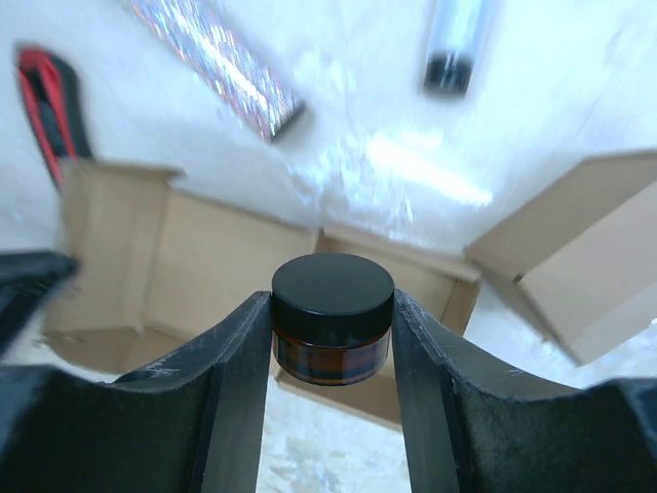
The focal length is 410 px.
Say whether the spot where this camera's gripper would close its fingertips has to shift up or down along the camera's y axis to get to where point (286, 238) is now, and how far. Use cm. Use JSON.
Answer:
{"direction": "up", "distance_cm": 2.7}

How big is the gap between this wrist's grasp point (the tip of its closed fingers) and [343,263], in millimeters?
19

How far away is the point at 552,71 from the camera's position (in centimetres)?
28.3

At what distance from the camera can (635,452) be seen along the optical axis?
0.106 ft

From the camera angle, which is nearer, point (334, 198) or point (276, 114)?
point (276, 114)

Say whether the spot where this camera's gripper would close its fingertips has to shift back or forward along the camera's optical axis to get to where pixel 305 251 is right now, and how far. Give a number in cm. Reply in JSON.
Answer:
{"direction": "forward", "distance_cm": 10.4}

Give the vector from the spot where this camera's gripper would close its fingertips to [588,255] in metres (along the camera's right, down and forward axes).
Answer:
(0.128, -0.017, 0.051)

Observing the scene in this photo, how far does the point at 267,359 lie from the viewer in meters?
0.126

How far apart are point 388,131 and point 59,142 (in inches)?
9.65

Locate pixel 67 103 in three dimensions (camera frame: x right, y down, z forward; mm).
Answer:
(-200, -111, 296)

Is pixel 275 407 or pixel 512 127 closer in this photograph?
pixel 512 127

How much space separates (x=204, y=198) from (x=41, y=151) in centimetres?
15.1

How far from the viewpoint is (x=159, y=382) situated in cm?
6.8

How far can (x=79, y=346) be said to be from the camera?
0.815 feet

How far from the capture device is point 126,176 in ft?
0.777

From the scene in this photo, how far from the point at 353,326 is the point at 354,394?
0.565 ft

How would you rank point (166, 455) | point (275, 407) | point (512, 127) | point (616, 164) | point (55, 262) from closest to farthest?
point (166, 455) → point (55, 262) → point (616, 164) → point (512, 127) → point (275, 407)

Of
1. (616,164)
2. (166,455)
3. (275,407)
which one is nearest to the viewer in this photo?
(166,455)

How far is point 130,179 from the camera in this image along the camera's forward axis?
0.242m

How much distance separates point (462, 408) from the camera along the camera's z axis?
0.213ft

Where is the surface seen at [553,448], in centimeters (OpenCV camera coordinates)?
(2.4, 2.2, 4.4)

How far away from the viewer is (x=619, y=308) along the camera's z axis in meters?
0.204

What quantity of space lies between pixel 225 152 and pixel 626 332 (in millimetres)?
281

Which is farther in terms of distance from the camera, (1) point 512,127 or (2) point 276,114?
(1) point 512,127

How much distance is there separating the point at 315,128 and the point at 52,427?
284mm

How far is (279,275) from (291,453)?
25.3 cm

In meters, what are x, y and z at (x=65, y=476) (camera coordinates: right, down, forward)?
(-0.027, 0.022, 0.040)
